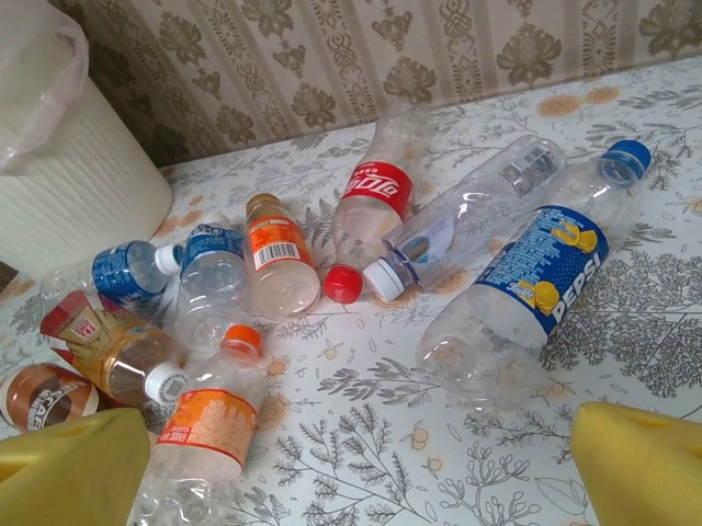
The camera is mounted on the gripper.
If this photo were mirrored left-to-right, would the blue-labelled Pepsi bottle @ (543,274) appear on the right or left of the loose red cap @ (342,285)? Left.
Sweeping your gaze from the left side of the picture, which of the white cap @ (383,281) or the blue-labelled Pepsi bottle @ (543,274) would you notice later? The blue-labelled Pepsi bottle.
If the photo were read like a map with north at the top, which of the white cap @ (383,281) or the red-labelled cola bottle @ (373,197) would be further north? The red-labelled cola bottle.
